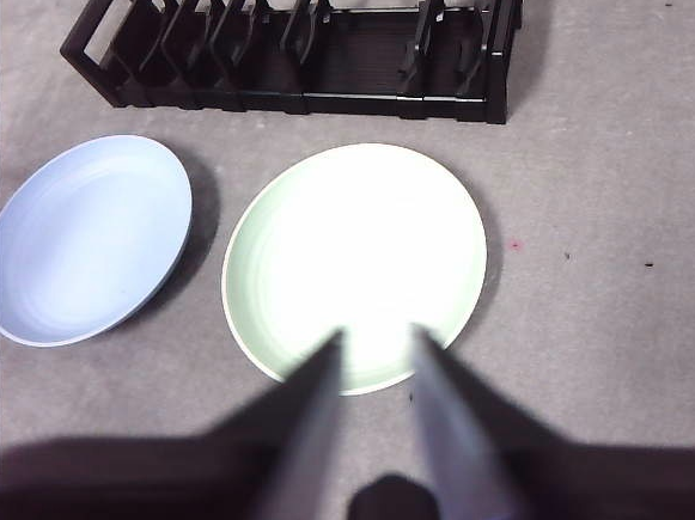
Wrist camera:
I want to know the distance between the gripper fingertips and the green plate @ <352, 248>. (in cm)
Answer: About 29.4 centimetres
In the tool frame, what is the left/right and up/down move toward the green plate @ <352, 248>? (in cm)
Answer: Left by 2.6 centimetres, down by 9.2 centimetres
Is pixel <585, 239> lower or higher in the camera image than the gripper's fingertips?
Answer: Higher
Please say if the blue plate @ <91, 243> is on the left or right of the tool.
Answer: Left
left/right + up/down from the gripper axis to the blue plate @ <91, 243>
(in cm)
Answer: Left by 26.0 centimetres, down by 10.9 centimetres
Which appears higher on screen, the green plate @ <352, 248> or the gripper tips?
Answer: The green plate @ <352, 248>
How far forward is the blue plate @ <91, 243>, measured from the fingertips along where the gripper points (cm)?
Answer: About 33.0 centimetres
